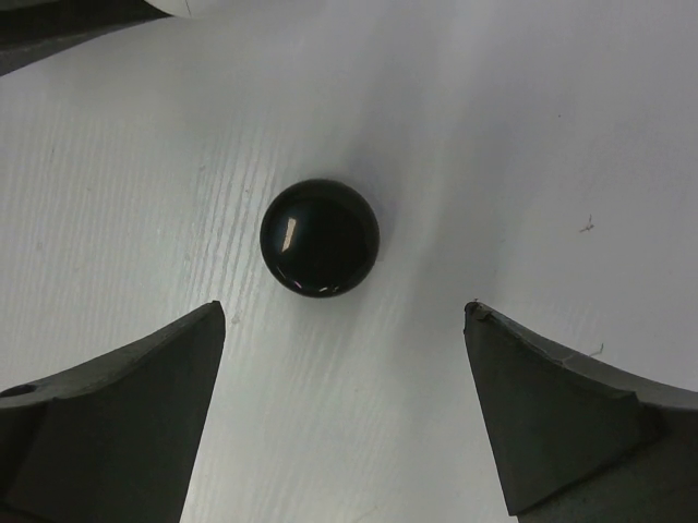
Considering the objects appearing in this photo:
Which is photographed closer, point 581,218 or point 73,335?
point 581,218

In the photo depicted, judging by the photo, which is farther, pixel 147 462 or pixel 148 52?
pixel 148 52

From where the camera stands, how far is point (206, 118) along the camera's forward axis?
179mm

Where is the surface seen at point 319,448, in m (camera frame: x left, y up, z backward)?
(0.015, -0.092, -0.209)

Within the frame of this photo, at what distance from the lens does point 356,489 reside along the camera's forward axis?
0.213m

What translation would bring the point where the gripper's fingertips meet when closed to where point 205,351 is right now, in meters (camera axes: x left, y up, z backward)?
(0.042, -0.010, 0.020)

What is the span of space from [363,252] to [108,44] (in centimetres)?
13.7

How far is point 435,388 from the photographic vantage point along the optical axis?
0.198 meters

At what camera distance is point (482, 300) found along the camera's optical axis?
0.615 ft

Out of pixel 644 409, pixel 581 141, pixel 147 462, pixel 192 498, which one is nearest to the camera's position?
pixel 644 409

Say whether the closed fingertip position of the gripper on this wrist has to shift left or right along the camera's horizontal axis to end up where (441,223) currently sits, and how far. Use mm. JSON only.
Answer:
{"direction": "right", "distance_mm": 41}

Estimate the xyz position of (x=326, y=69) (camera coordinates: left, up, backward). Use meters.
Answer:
(0.009, 0.079, -0.172)

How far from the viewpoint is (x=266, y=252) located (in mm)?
173

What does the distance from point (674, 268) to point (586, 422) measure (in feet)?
0.474

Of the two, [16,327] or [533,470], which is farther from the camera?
[16,327]

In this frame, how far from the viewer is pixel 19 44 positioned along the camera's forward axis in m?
0.125

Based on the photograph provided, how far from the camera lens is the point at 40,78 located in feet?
0.592

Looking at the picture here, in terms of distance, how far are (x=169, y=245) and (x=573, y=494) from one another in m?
0.175

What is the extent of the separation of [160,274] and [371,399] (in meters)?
0.114

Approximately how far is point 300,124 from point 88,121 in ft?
0.305

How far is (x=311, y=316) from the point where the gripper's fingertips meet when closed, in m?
0.048

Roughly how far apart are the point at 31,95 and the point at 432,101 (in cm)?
17.2

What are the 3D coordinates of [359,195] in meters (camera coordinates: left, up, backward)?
(-0.004, 0.027, -0.171)

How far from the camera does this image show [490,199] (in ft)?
0.584

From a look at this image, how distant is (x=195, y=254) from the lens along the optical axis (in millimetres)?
192

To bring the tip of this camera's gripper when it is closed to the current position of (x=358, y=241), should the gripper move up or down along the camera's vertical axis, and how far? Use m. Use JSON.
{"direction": "up", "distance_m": 0.025}

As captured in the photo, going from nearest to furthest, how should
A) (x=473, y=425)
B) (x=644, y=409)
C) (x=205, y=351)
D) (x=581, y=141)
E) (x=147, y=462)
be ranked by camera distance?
(x=644, y=409) < (x=147, y=462) < (x=205, y=351) < (x=581, y=141) < (x=473, y=425)
